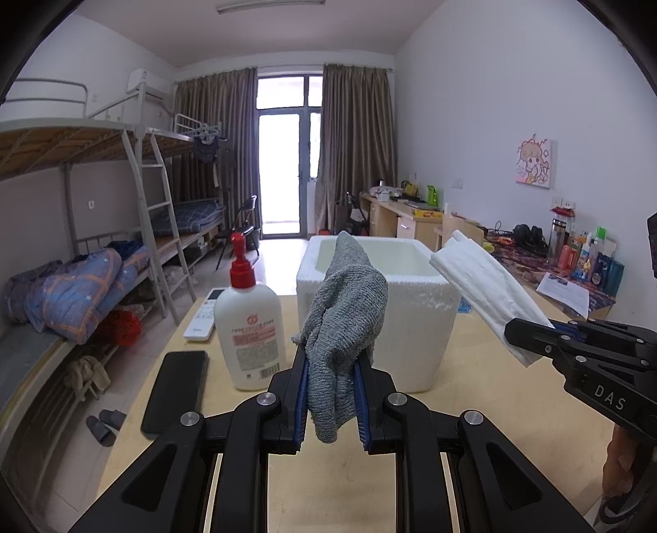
sensor-to-point (258, 274) distance: 2.54 meters.
viewer distance to point (206, 118): 2.76 meters.
measured distance point (532, 175) to point (450, 402): 1.50 meters.
depth at point (471, 122): 1.49 meters.
distance point (471, 122) to point (258, 274): 2.47 meters.
farthest of point (532, 175) and point (416, 151): Point (416, 151).
depth order point (450, 402) vs point (194, 161) - farther: Point (194, 161).
